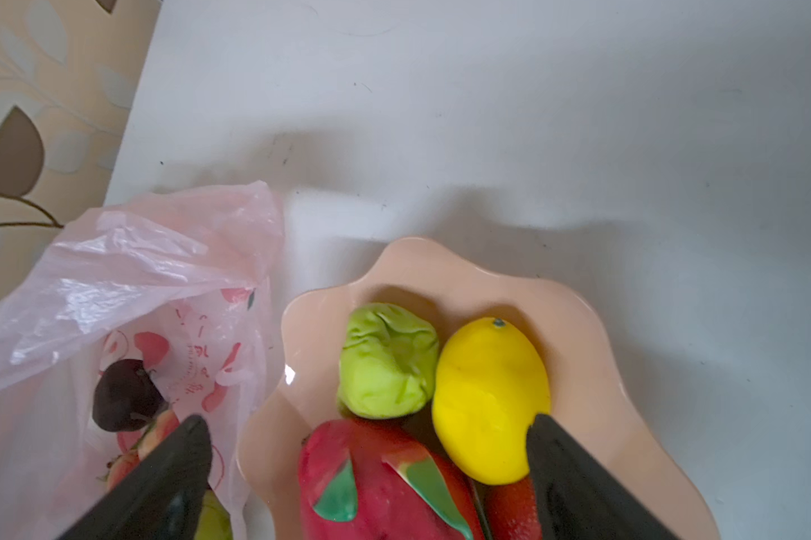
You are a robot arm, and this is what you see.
> The glossy peach-pink scalloped bowl at pixel column 420, row 277 won't move. To reach it, does the yellow fruit at pixel column 491, row 394 go up or down in the image? Return JSON.
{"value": "up"}
> Should the robot move its gripper left or right to get away from the glossy peach-pink scalloped bowl at pixel column 420, row 277? Return JSON.
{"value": "left"}
> From the camera's view, is the yellow fruit at pixel column 491, row 394 positioned to the right of the gripper? Return JSON.
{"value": true}
